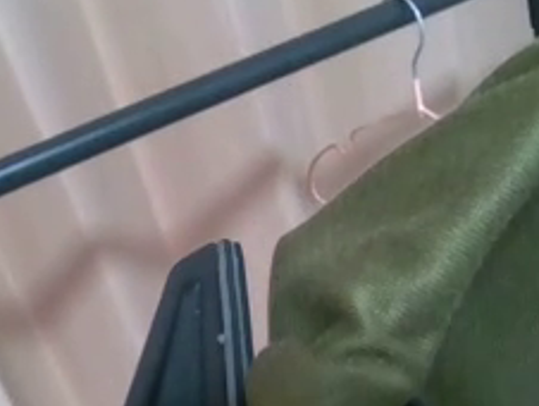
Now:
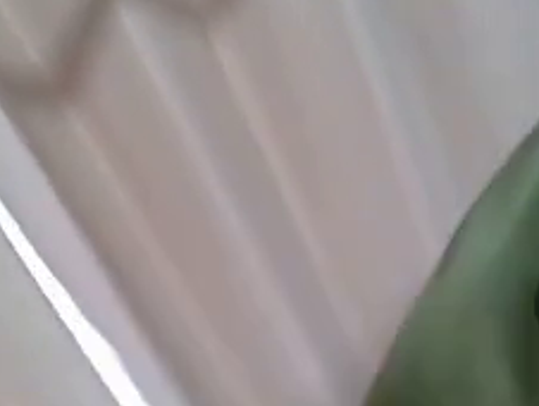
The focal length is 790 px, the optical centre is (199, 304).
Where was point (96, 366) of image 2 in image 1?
out of view
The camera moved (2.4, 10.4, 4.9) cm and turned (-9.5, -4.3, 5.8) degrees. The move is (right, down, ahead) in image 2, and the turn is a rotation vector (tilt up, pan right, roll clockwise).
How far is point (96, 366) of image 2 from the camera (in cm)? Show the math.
In image 1: out of view, so can't triangulate
Estimated depth ≈ 82.6 cm
